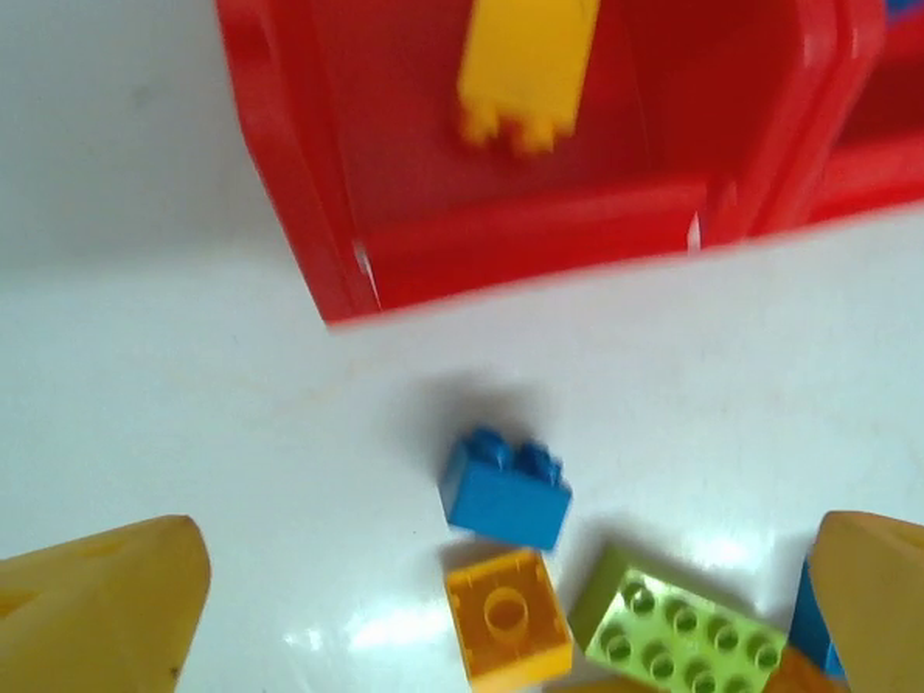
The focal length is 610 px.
Operator: Treating the picture as a map oriented with south at the top, which is further south: the green lego seen at (643, 626) or the yellow lego seen at (525, 56)?
Robot: The yellow lego.
Operator: Suppose the image is rotated 180 degrees. Which of the green lego seen at (643, 626) or the blue brick seen at (505, 494) would end up nearer the top edge?
Robot: The green lego.
